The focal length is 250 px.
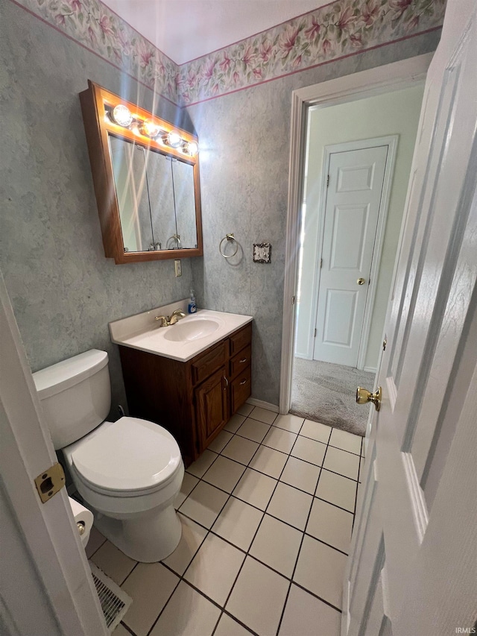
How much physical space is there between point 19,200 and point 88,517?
128 centimetres

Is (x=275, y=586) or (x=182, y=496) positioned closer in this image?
(x=275, y=586)

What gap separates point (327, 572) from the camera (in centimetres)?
110

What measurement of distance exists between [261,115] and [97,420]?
1998 mm

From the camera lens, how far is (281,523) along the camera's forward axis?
129 cm

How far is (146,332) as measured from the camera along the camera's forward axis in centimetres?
169

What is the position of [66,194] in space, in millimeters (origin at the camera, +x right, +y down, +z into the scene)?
(-839, -600, 1236)

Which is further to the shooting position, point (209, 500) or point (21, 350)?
point (209, 500)

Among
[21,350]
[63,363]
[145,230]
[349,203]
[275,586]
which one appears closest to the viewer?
[21,350]

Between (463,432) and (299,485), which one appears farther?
(299,485)

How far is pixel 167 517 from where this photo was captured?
118cm

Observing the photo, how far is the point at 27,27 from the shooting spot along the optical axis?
40.8 inches

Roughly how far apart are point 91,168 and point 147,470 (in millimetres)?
1471

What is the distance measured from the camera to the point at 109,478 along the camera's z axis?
101 centimetres

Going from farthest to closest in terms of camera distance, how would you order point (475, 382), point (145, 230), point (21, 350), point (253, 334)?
point (253, 334) → point (145, 230) → point (21, 350) → point (475, 382)

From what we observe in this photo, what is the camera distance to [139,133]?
144 centimetres

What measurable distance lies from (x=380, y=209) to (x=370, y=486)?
7.34 ft

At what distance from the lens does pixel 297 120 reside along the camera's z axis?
1.46 meters

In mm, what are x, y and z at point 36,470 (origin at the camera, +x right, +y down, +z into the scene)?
(-349, 263, 436)

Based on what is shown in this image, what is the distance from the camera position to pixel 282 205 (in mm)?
1631

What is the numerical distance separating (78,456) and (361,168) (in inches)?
112

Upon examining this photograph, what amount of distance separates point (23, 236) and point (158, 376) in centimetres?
91

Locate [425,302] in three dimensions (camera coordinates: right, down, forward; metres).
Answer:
(0.33, -0.03, 0.44)
